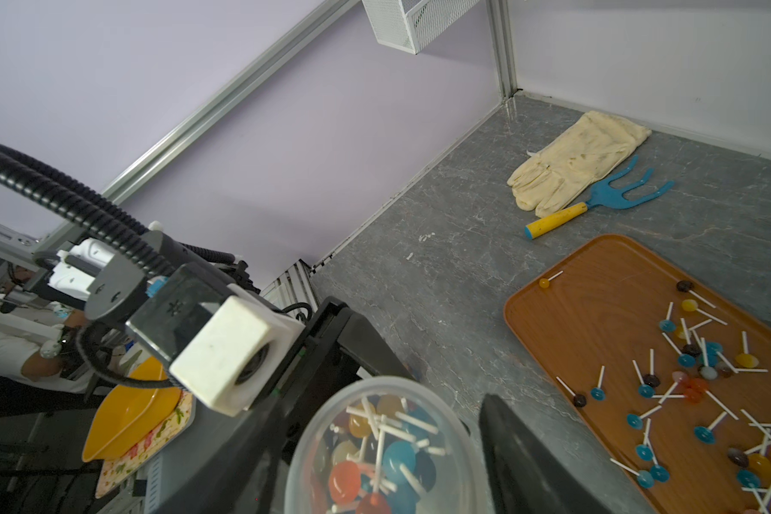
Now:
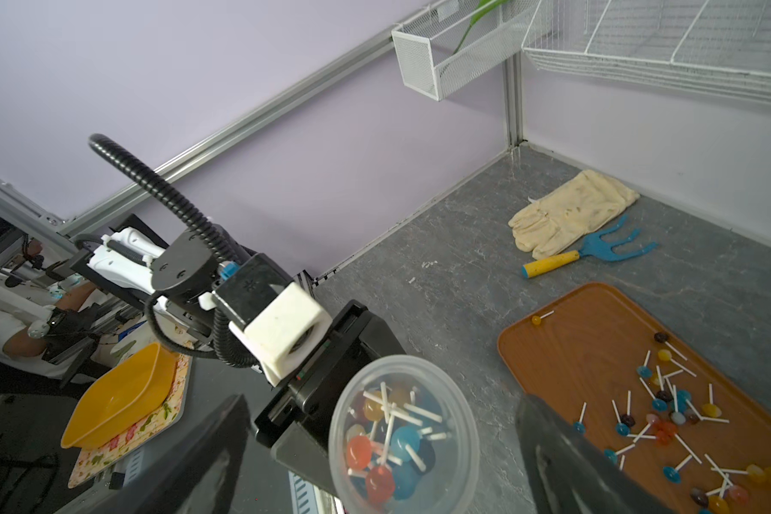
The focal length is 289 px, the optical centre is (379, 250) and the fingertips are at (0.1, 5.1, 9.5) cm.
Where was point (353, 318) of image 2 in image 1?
[331, 317]
